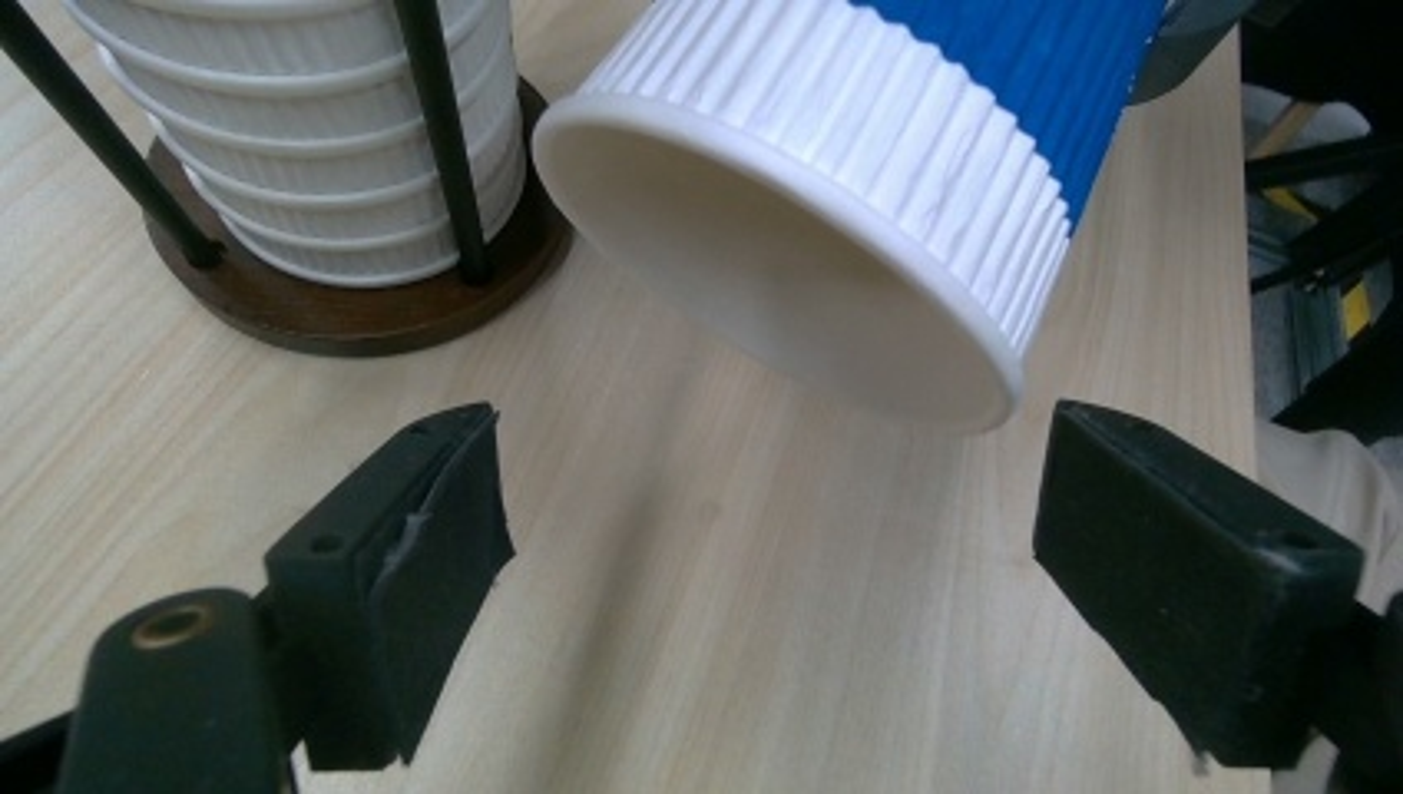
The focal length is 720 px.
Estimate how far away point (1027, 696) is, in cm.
17.0
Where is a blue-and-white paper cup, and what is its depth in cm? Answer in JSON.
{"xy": [822, 157], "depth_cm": 6.7}
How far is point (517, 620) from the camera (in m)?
0.159
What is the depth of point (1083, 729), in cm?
16.9
